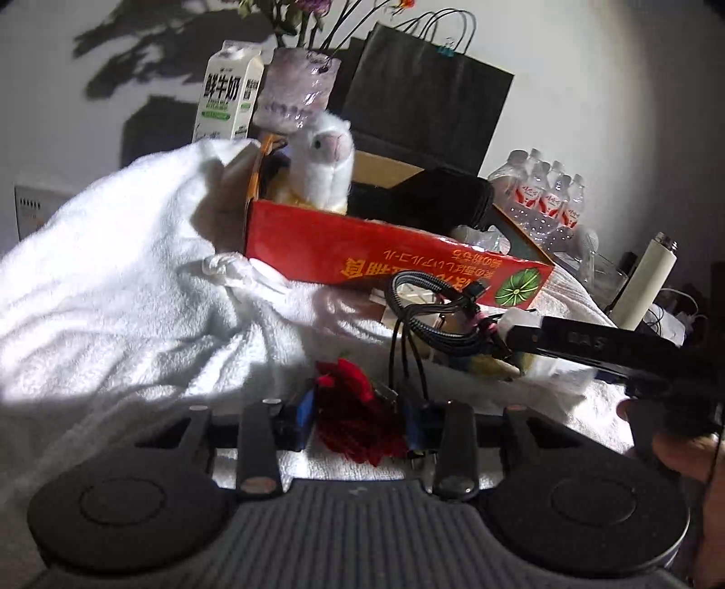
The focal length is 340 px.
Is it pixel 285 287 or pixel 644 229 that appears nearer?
pixel 285 287

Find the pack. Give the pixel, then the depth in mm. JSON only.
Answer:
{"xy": [561, 376], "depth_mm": 217}

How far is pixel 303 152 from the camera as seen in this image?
24.1 centimetres

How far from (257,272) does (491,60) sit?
0.608m

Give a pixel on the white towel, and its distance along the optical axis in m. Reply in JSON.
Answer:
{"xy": [113, 295], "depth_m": 0.200}

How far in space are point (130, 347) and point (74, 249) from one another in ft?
0.396

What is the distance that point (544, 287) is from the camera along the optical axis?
414mm

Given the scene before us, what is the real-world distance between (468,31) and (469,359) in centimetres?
62.0

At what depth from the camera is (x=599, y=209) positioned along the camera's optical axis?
2.080 ft

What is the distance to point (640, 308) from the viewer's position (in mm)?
459

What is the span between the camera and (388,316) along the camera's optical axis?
0.271 metres

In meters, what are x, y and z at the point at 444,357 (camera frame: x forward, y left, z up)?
(0.218, -0.056, -0.036)

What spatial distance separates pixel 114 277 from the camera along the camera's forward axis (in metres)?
0.214

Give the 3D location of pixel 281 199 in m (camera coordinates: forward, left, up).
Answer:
(0.268, 0.065, 0.087)

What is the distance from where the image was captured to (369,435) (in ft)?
0.419

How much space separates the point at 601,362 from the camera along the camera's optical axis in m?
0.150

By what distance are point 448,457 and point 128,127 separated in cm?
84.2

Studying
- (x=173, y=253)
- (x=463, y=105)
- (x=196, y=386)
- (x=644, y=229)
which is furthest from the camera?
(x=644, y=229)

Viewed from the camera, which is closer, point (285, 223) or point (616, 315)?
point (285, 223)
